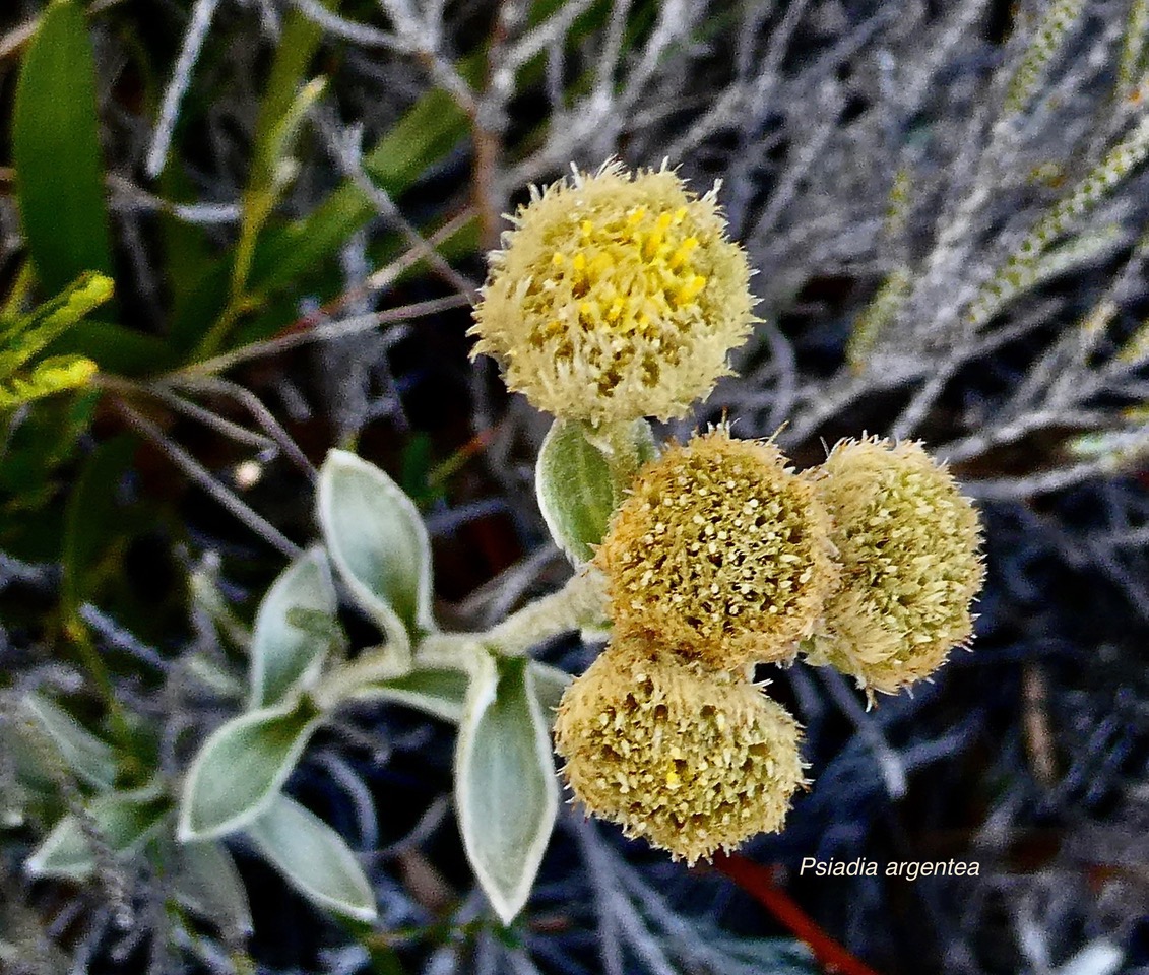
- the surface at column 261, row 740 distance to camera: 8.9 centimeters
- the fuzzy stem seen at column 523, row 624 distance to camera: 7.8 centimeters
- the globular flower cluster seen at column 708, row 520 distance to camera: 6.5 centimeters
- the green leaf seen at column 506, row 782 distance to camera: 8.2 centimeters
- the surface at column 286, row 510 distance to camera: 10.3 centimeters
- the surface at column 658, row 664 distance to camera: 6.7 centimeters
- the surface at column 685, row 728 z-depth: 6.6 centimeters
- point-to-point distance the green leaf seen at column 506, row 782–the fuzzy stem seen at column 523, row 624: 1.0 centimeters
